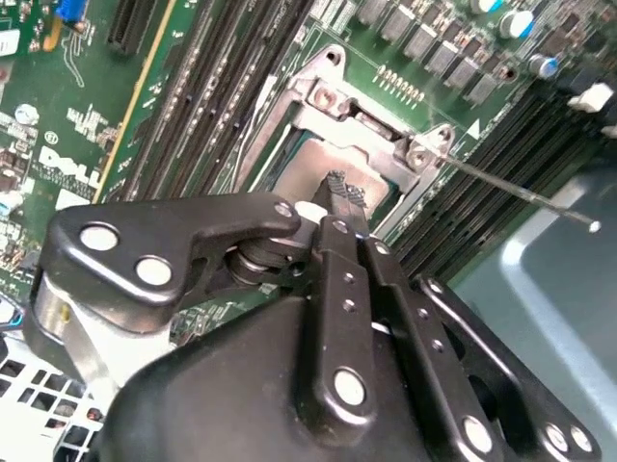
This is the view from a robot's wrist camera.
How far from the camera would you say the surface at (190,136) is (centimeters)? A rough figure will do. ~15cm
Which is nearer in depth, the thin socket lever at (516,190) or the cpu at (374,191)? the thin socket lever
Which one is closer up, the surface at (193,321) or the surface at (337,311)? the surface at (337,311)
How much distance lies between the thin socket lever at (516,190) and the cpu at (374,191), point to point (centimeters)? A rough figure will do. ~6cm
